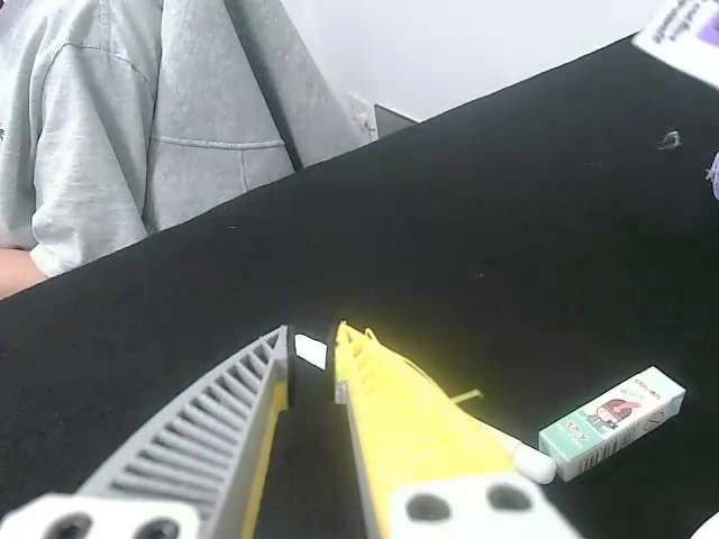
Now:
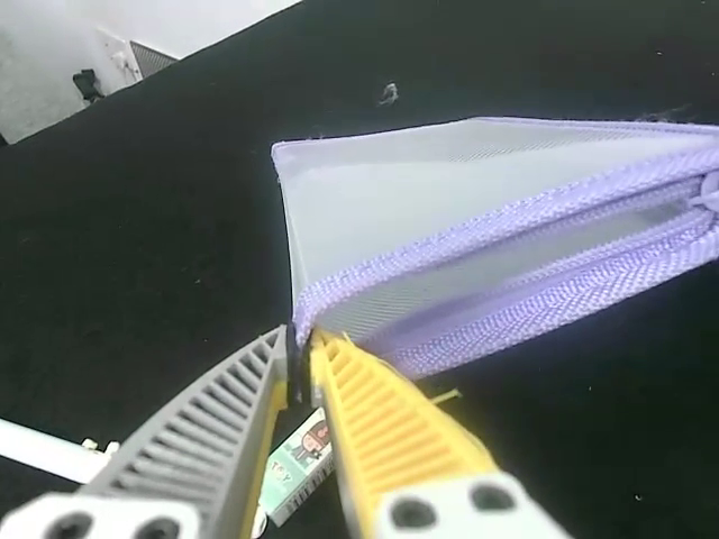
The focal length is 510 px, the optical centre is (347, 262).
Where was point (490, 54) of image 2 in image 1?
out of view
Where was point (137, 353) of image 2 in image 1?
[421, 324]
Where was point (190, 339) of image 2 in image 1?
[468, 321]
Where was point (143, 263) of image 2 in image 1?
[422, 258]
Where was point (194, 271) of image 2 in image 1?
[468, 269]
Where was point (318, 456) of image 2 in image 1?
[614, 427]
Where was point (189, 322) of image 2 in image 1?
[466, 308]
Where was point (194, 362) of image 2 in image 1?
[473, 339]
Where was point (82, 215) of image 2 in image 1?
[369, 218]
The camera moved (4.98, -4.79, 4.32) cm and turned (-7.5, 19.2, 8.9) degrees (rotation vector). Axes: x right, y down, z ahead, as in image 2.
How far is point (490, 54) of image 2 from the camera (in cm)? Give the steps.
Same point in image 1: out of view, so can't triangulate
Estimated depth ≈ 43.1 cm
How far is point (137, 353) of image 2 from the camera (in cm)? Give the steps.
Same point in image 1: (421, 324)
Lens distortion: small
Without the rotation = (421, 324) rotated by (7.5, -19.2, -8.9) degrees = (252, 258)
Shift in x = 252 - 137 = 115 px
Pixels from centre = 252 - 347 = -95 px
Depth = (focal length * move right - pixels from centre * move ahead) / shift = (510 * 4.98 - (-95) * 4.32) / 115 = (2539.8 - (-410.4)) / 115 = 2950.2 / 115 = 25.7 cm
